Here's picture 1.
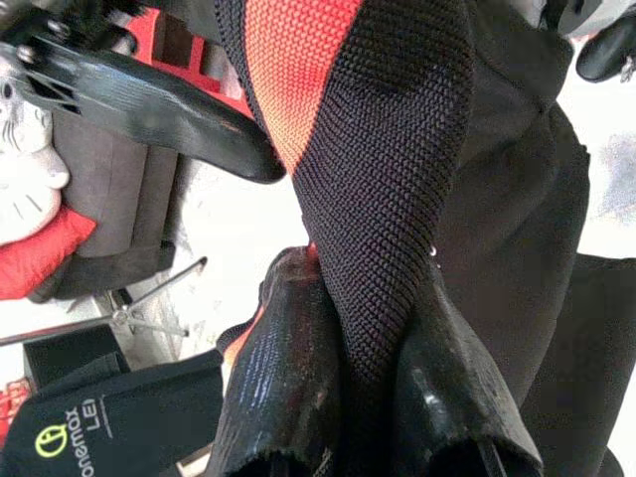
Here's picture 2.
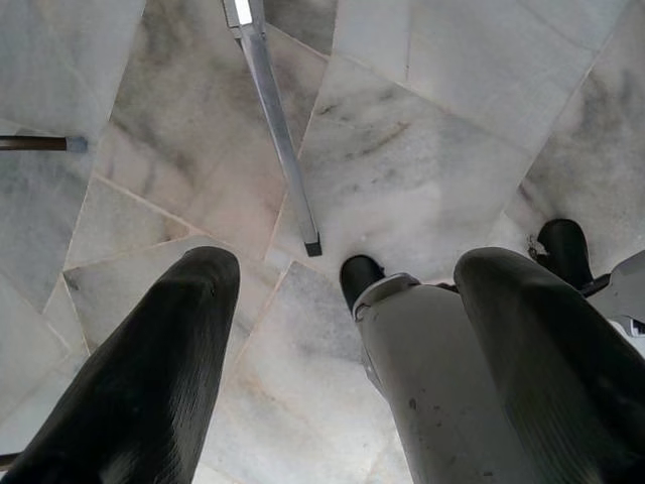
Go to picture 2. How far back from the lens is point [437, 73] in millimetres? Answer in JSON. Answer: {"answer_mm": 623}
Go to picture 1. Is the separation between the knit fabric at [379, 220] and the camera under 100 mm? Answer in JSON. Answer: {"answer": true}
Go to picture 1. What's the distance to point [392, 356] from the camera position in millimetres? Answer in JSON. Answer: {"answer_mm": 61}
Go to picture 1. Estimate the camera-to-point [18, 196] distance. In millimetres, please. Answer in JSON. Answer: {"answer_mm": 1177}
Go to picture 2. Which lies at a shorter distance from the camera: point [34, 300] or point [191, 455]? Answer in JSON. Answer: {"answer": "point [191, 455]"}
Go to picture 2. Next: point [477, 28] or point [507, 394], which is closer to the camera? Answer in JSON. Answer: {"answer": "point [507, 394]"}
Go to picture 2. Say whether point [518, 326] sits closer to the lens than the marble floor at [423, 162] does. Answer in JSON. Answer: {"answer": true}
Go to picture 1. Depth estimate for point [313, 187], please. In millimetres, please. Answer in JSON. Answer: {"answer_mm": 67}
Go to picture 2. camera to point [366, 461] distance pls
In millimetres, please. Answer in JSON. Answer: {"answer_mm": 646}
